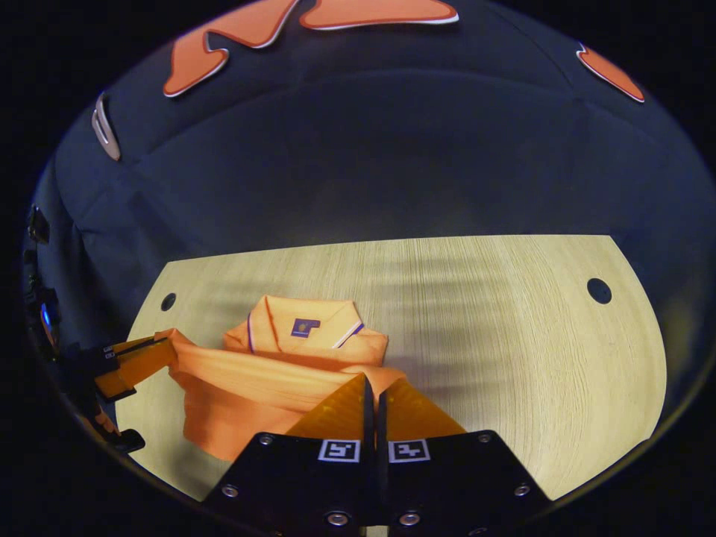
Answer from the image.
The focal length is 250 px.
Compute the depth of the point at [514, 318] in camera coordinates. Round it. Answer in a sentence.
It's about 0.26 m away.
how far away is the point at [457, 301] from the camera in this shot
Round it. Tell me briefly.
0.31 m from the camera.
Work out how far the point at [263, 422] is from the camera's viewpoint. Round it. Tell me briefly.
0.22 m from the camera.
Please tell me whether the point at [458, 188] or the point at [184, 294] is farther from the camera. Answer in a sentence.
That would be the point at [184, 294].
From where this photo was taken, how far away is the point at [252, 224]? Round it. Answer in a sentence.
The point at [252, 224] sits about 0.40 m away.
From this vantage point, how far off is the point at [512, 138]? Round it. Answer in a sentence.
That's 0.21 m.
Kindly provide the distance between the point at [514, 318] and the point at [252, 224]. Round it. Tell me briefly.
0.46 m
